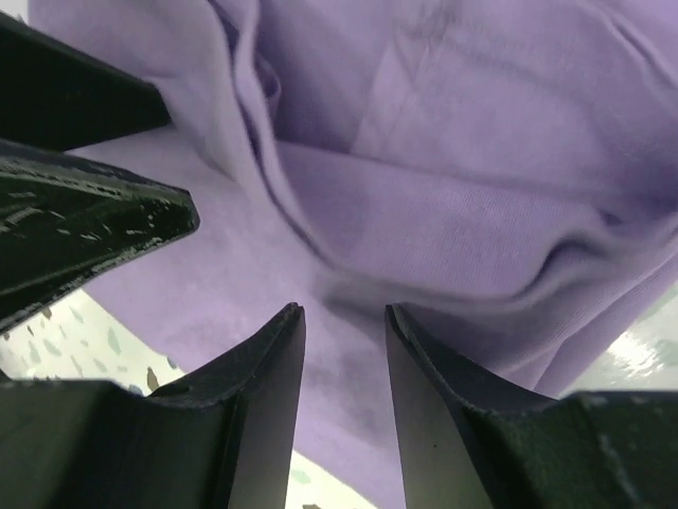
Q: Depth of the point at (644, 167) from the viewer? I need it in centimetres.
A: About 11.3 cm
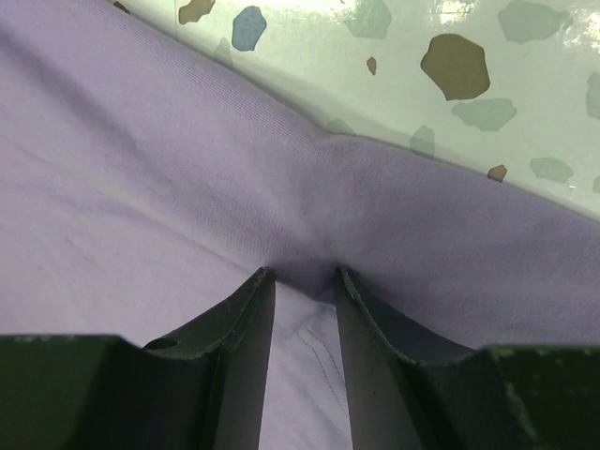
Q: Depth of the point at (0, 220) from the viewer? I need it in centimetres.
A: About 23.6 cm
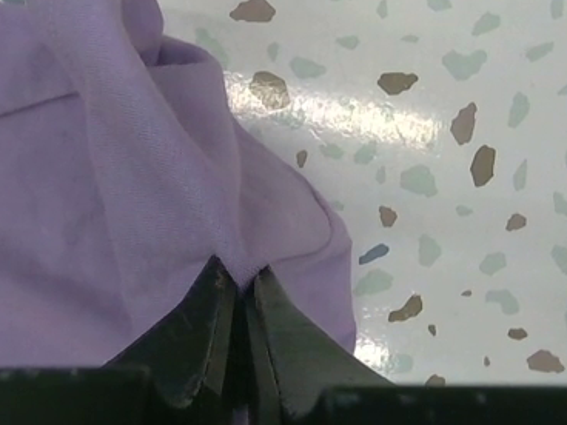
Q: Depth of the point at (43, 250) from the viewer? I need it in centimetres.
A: About 27.7 cm
